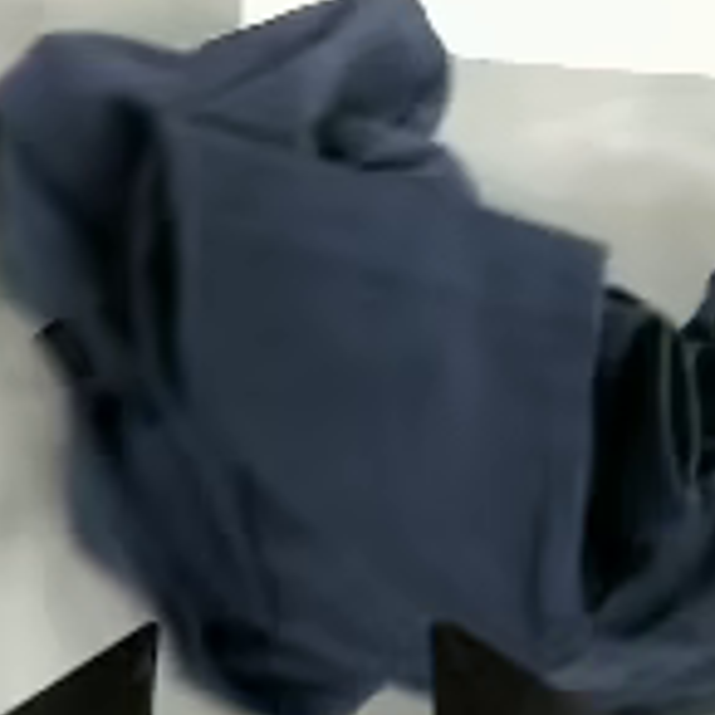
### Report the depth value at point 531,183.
0.372 m.

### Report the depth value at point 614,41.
0.396 m.

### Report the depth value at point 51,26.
0.349 m.

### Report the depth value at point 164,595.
0.296 m.

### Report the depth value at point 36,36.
0.344 m.

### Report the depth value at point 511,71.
0.383 m.

